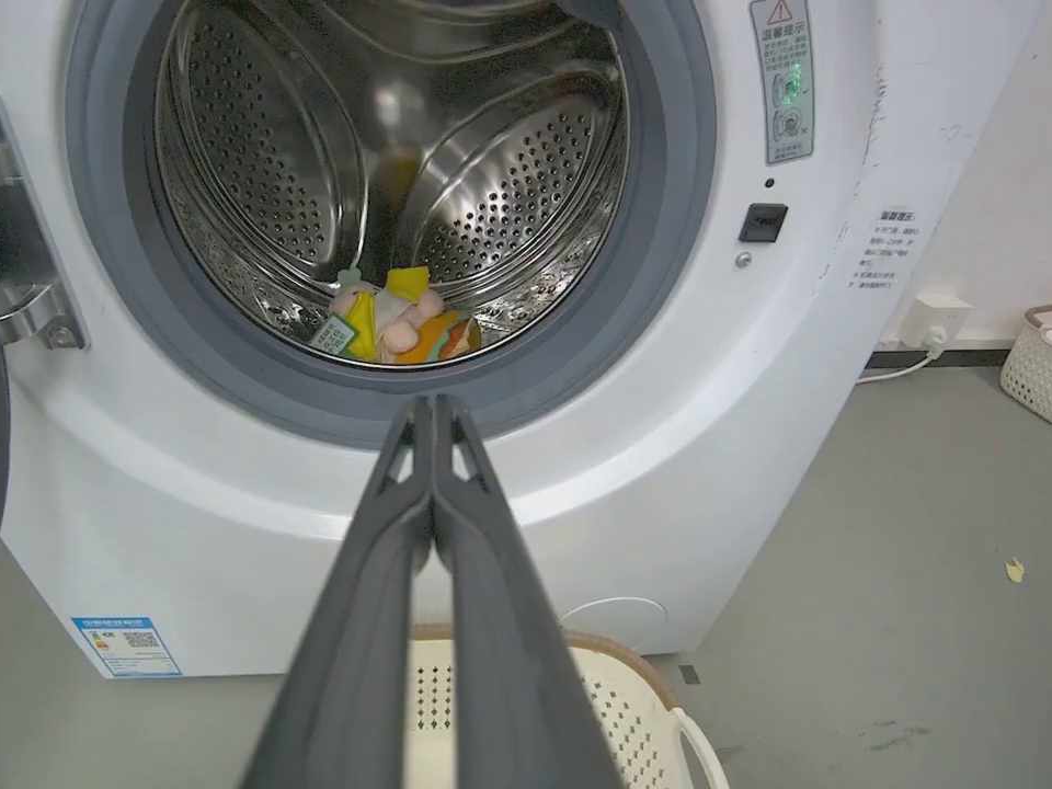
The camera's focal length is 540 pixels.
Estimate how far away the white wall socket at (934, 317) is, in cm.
97.2
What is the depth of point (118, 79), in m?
0.26
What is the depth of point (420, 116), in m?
0.62
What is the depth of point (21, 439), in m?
0.36
